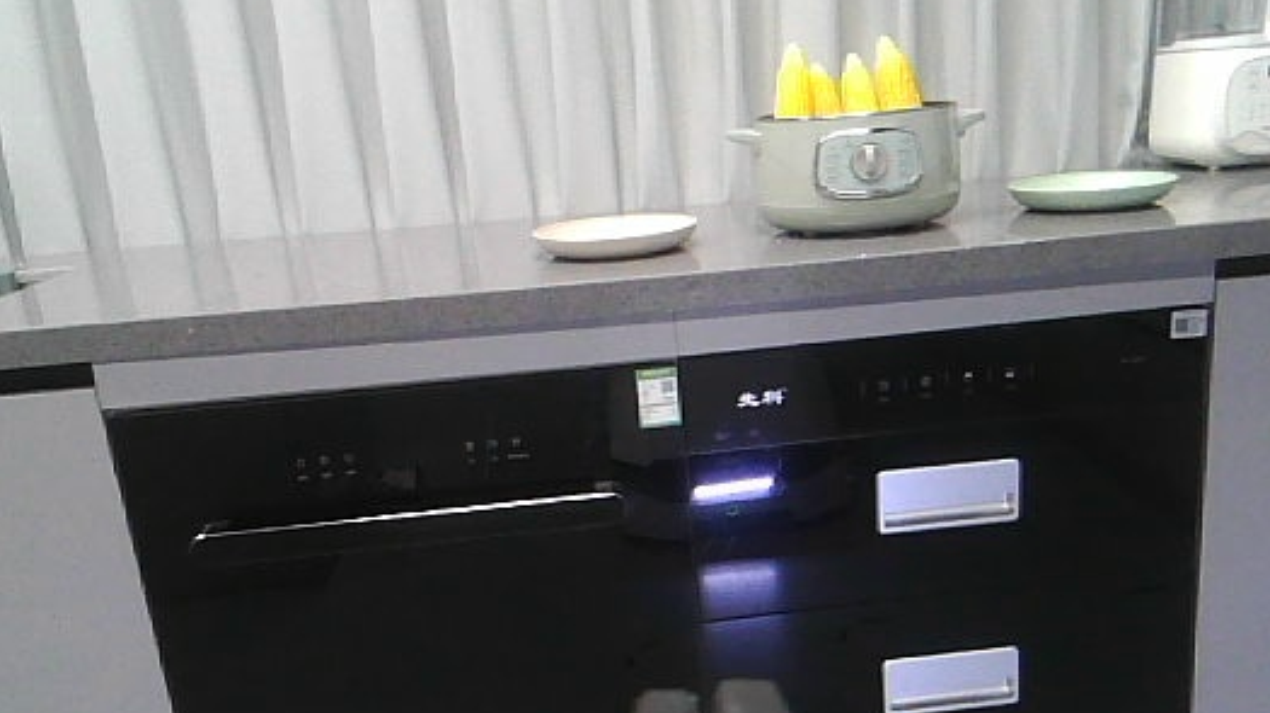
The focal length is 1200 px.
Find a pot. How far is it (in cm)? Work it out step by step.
Pixel: (884, 167)
Endpoints: (757, 178), (959, 161)
Apparent span = sqrt((959 - 757)**2 + (178 - 161)**2) = 203 px
Real span ~ 24.1 cm
Depth = focal length * real span / apparent span = 1200 * 24.1 / 203 = 142.5 cm
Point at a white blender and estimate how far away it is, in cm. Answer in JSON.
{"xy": [1239, 88], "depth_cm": 165.0}
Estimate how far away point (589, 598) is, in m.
1.303
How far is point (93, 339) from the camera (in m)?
1.172
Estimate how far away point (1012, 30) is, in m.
1.827
